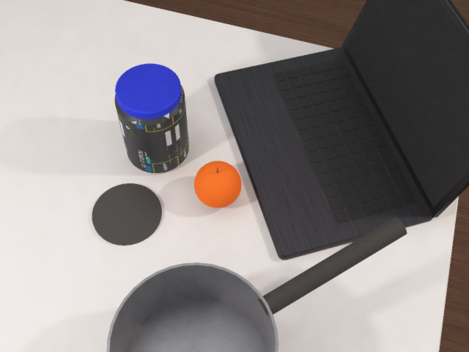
What's the length of the vector from point column 65, row 132 to the laptop at column 357, row 127, in inches? A rough figure will do. Answer in a sentence.
As the crow flies, point column 65, row 132 to the laptop at column 357, row 127 is 16 in.
Depth check: is the laptop at column 357, row 127 in front of the jar at column 152, row 117 from the camera's point of view? True or false?
False
Could you estimate how far the coaster at column 127, row 214 is from the camera, in inches? A rough figure will do. Answer in a sentence.
The z-distance from the camera to the coaster at column 127, row 214 is 30 in.
How long would a straight line from point column 267, row 149 to the coaster at column 127, row 214 be, in inches? A rough figure will do. Answer in a sentence.
The straight-line distance between point column 267, row 149 and the coaster at column 127, row 214 is 8 in.
